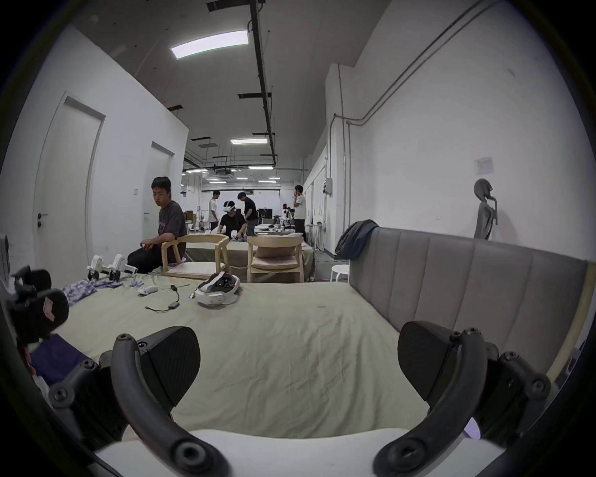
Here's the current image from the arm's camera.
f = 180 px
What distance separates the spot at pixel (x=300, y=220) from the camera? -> Approx. 453.6 centimeters.
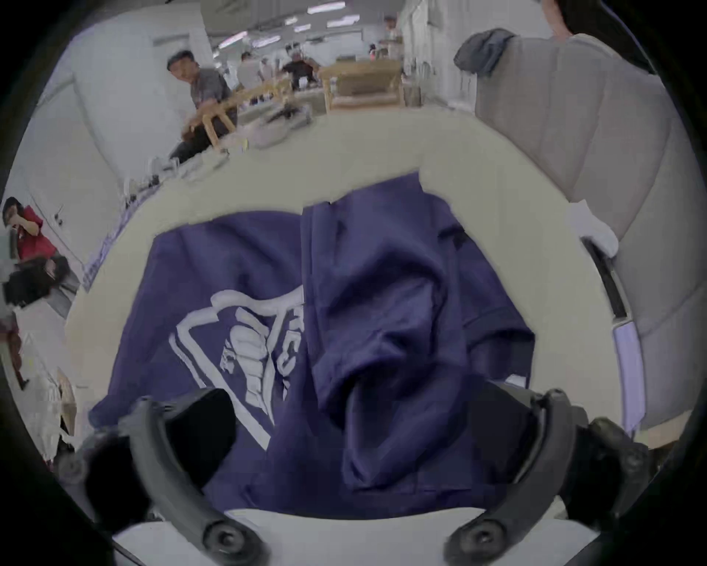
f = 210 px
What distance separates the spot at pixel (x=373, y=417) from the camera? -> Approx. 13.5 centimeters.
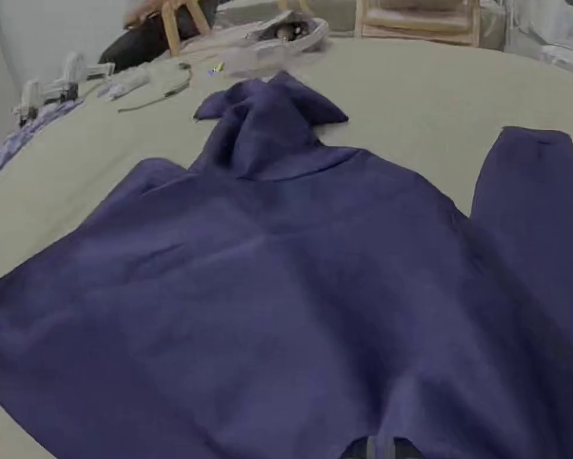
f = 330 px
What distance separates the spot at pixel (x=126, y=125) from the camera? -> Approx. 64.3 centimeters.
